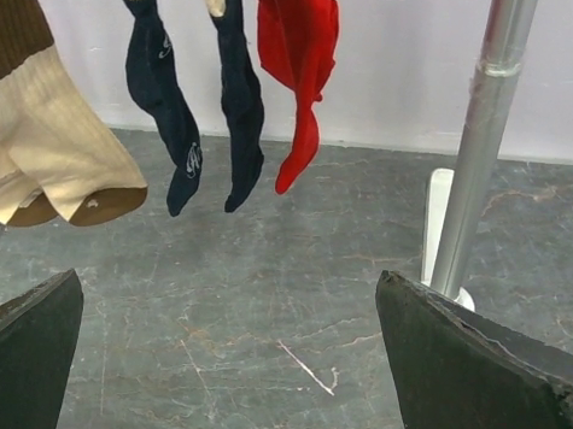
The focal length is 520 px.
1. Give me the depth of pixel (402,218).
About 58 cm.
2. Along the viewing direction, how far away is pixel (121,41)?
Roughly 65 cm.
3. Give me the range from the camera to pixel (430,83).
I'd estimate 63 cm.
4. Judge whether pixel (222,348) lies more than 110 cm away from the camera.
no
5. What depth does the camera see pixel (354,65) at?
Roughly 62 cm from the viewpoint.
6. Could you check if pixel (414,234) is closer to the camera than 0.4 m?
no
